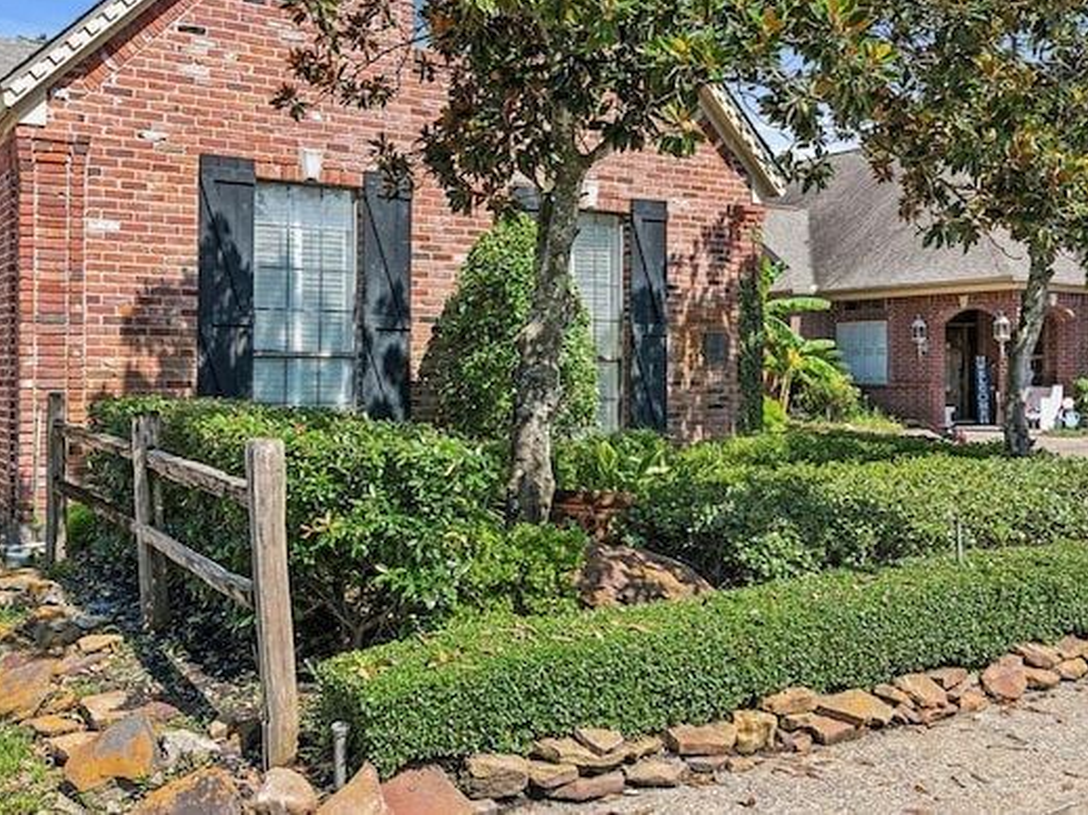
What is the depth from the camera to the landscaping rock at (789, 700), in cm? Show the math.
Edges: (760, 705), (819, 697)
True span across the line of sight ≈ 27.4 cm
Span in the image = √((819 − 760)² + (705 − 697)²) = 60 px
Focal length ≈ 1010 px
Distance from the camera = focal length × true span ÷ span in the image = 1010 × 27.4 ÷ 60 = 461.2 cm
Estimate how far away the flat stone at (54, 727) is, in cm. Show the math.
Edges: (24, 725), (79, 720)
True span across the line of sight ≈ 24.6 cm
Span in the image = √((79 − 24)² + (725 − 720)²) = 55 px
Distance from the camera = focal length × true span ÷ span in the image = 1010 × 24.6 ÷ 55 = 451.7 cm
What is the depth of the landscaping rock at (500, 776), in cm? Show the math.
Edges: (463, 776), (528, 776)
True span across the line of sight ≈ 25.2 cm
Span in the image = 528 − 463 = 65 px
Distance from the camera = focal length × true span ÷ span in the image = 1010 × 25.2 ÷ 65 = 391.6 cm
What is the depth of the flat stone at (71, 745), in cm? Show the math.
Edges: (57, 762), (95, 731)
True span across the line of sight ≈ 20.4 cm
Span in the image = √((95 − 57)² + (762 − 731)²) = 49 px
Distance from the camera = focal length × true span ÷ span in the image = 1010 × 20.4 ÷ 49 = 420.5 cm
